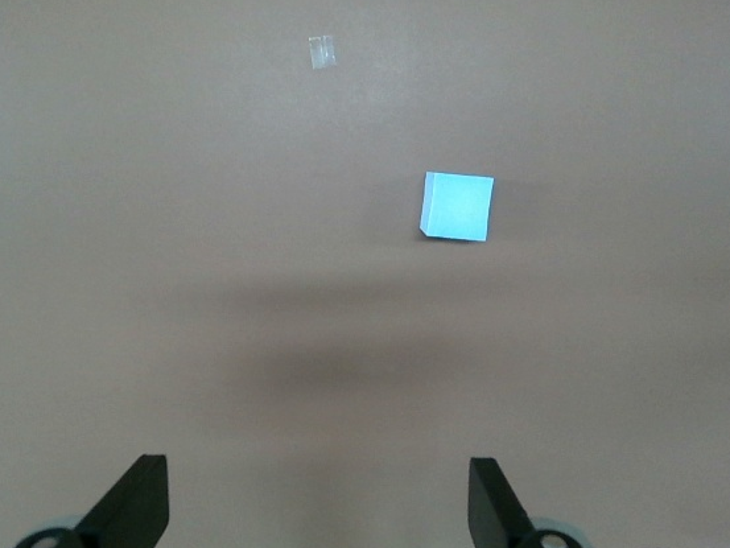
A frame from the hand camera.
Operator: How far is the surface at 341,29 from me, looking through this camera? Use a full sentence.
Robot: Along the camera's viewing axis, the surface at 341,29 is 0.512 meters out.
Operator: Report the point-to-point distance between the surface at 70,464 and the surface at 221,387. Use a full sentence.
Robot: The vector from the surface at 70,464 to the surface at 221,387 has a length of 0.219 meters.
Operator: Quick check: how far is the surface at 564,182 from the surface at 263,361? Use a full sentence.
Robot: The surface at 564,182 and the surface at 263,361 are 0.387 meters apart.
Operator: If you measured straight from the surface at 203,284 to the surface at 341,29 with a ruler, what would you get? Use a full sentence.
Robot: Measured in 3D, the distance from the surface at 203,284 to the surface at 341,29 is 0.307 meters.
